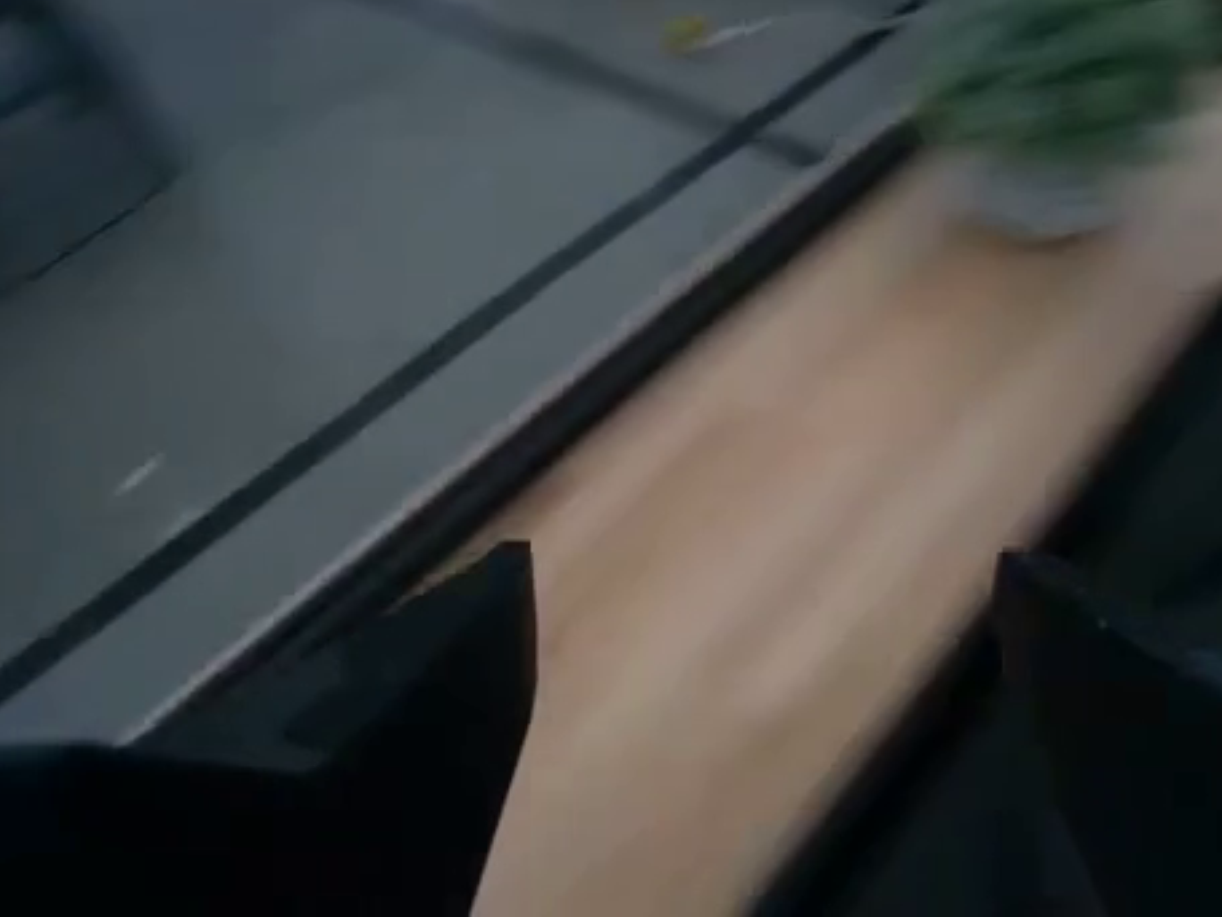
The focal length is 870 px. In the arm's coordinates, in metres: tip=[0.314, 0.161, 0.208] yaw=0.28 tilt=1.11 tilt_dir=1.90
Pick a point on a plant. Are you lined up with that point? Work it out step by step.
Plant: at (1073, 44)
Going straight down, the gripper lands: below the picture
Error right in the picture ≈ 0.141 m
Error up in the picture ≈ 0.319 m
Picture right, in the arm's axes = (cos(yaw), sin(yaw)) = (cos(0.28), sin(0.28)) = (0.961, 0.276)
Picture up, in the arm's axes = (-sin(yaw), cos(yaw)) = (-0.276, 0.961)
Move = error right × picture right + error up × picture up = 0.141 × (0.961, 0.276) + 0.319 × (-0.276, 0.961) = (0.047, 0.345) m
New position = tip + move = (0.314, 0.161) + (0.047, 0.345) = (0.361, 0.506) m
Distance to move = √(0.047² + 0.345²) = 0.348 m
Lined up (within 0.02 m)? 0.348 ≥ 0.02, so no
